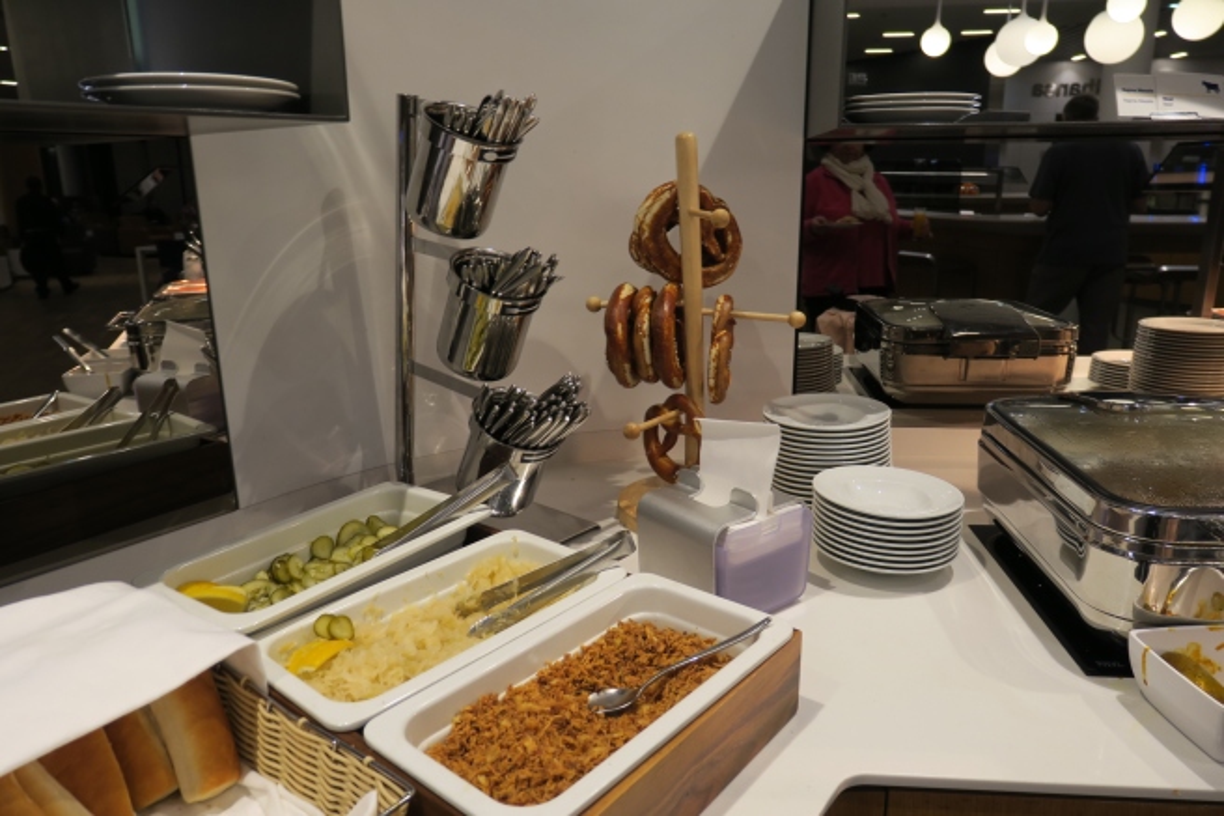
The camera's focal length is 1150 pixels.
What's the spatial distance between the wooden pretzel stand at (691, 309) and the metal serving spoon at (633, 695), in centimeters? 58.3 centimeters.
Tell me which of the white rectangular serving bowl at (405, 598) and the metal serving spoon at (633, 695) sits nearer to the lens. The metal serving spoon.
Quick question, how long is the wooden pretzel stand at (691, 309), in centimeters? 50.4 centimeters.
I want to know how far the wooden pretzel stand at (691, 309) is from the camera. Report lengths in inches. 58.0 inches.
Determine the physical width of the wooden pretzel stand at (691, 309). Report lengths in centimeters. 27.3 centimeters.
